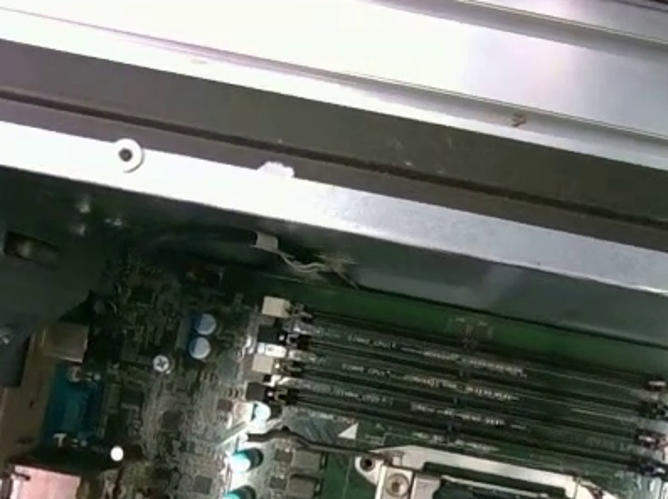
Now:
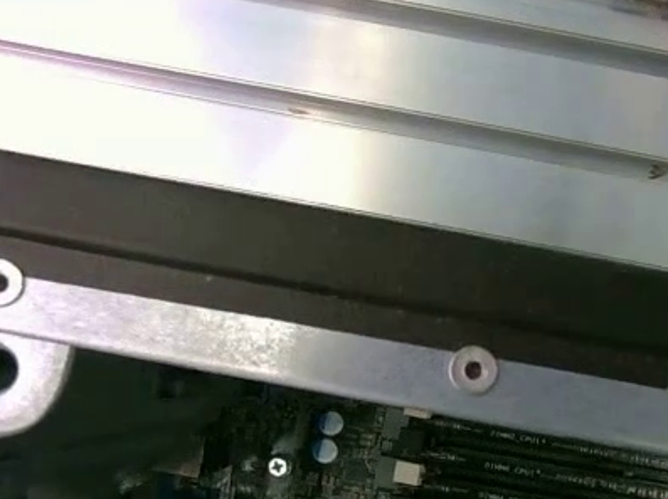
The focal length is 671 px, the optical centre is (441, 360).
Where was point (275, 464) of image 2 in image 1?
[159, 361]
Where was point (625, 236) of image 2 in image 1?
hidden
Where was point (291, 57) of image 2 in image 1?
[192, 13]
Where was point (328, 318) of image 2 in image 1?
[29, 119]
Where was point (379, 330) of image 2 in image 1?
[63, 127]
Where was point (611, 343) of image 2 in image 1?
[220, 138]
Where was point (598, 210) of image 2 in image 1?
hidden
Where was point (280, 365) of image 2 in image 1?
out of view
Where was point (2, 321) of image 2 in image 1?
out of view
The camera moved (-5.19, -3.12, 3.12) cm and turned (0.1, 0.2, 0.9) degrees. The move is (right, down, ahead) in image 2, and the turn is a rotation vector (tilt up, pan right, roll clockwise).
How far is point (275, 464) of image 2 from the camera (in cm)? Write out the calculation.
Same point in image 1: (159, 361)
Lens distortion: small
With the camera's turn undone = (159, 361) rotated by (-0.1, -0.2, -0.9) degrees = (156, 367)
Disparity in x = 156 - 275 = -119 px
Pixels from centre = 156 - 441 = -285 px
Depth = (focal length * move right - pixels from centre * move ahead) / disparity = (671 * (-5.19) - (-285) * 3.12) / (-119) = (-3482.49 - (-889.2)) / (-119) = -2593.29 / (-119) = 21.8 cm
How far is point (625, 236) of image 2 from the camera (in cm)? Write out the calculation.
Same point in image 1: hidden, so can't triangulate
Depth by eye ≈ 24.6 cm
